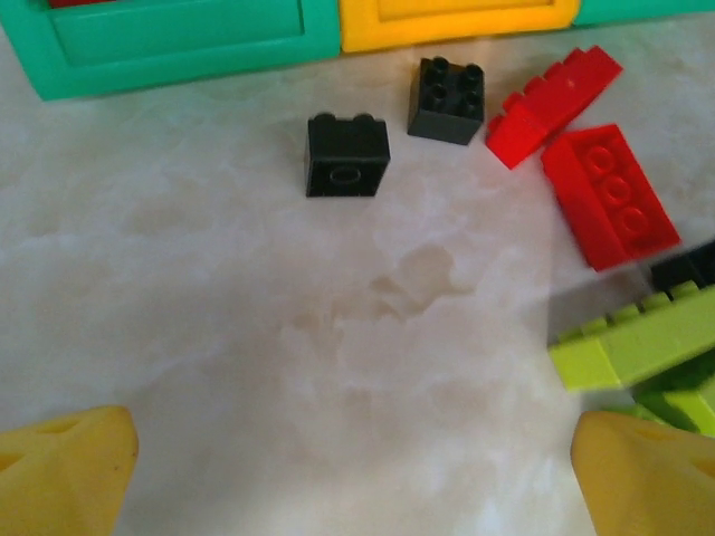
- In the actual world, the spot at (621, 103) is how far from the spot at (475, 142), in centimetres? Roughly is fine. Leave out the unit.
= 10
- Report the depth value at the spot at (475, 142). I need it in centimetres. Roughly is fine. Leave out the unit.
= 22
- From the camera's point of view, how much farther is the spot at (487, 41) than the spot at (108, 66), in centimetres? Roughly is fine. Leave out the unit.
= 8
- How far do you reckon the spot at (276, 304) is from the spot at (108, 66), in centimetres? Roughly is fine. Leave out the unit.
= 11
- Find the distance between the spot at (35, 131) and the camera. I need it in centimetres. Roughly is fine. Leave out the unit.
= 19
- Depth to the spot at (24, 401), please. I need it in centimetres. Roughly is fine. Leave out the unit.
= 15
